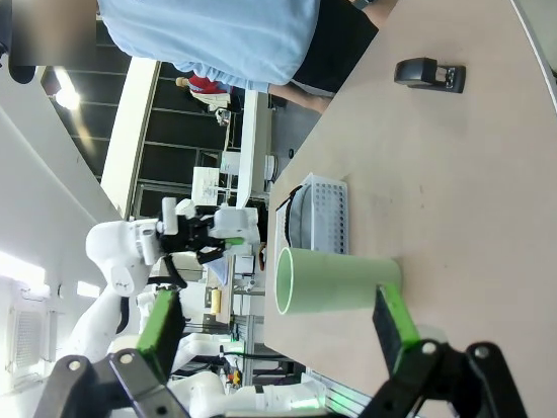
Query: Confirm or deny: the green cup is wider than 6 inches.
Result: no
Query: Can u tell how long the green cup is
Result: roughly 6.7 inches
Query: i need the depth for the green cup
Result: roughly 16.7 inches
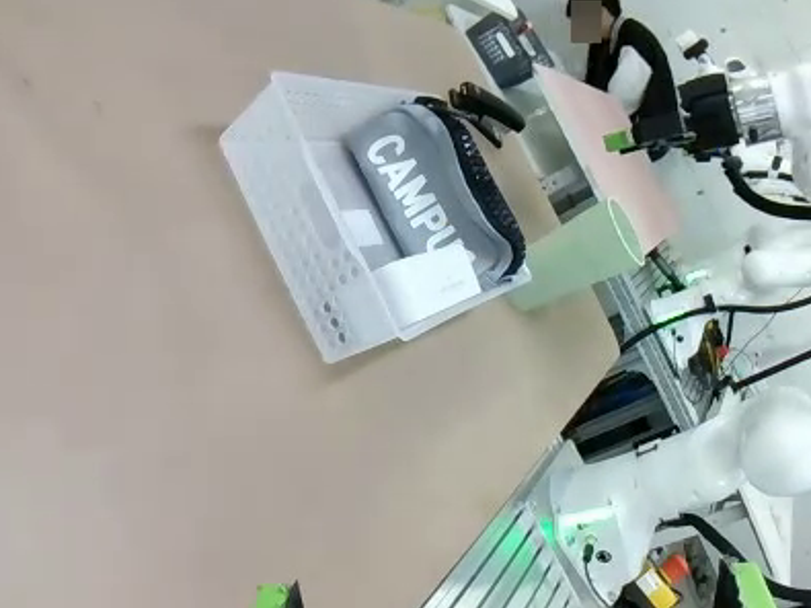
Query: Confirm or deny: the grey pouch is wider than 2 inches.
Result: yes
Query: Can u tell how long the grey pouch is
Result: roughly 7.3 inches
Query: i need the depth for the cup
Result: roughly 31.4 inches
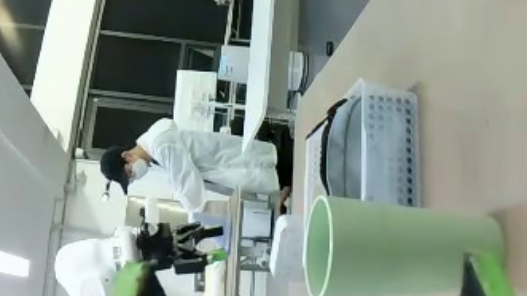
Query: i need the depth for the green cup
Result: roughly 16.7 inches
